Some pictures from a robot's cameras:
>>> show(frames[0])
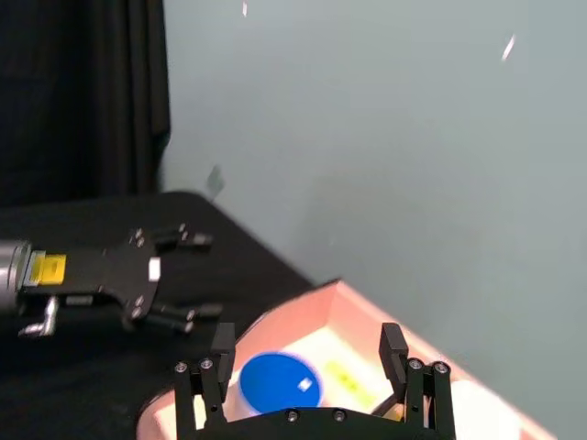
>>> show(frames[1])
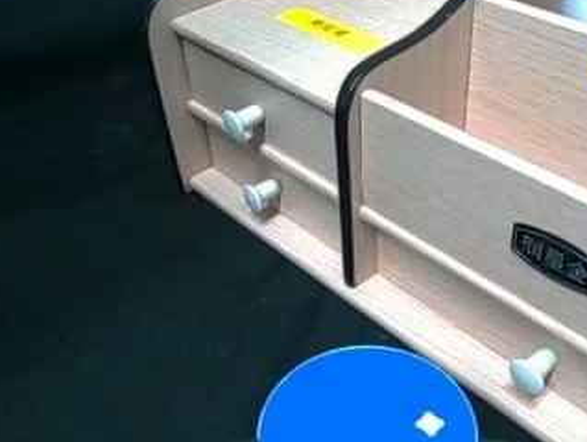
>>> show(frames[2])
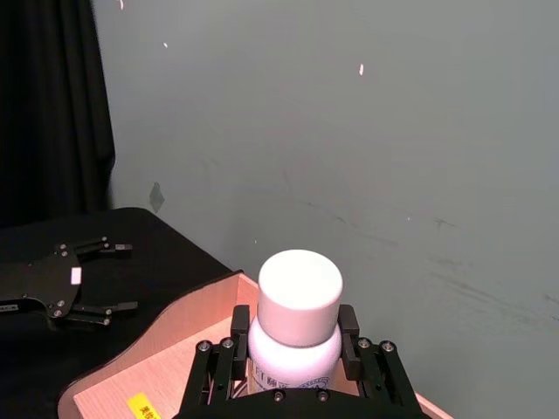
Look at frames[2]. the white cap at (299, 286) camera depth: 134 millimeters
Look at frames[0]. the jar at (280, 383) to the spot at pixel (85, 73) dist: 864 millimeters
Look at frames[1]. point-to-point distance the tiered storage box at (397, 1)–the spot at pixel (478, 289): 138 millimeters
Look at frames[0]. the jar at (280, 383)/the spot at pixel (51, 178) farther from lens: The spot at pixel (51, 178)
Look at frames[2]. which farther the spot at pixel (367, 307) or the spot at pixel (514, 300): The spot at pixel (367, 307)
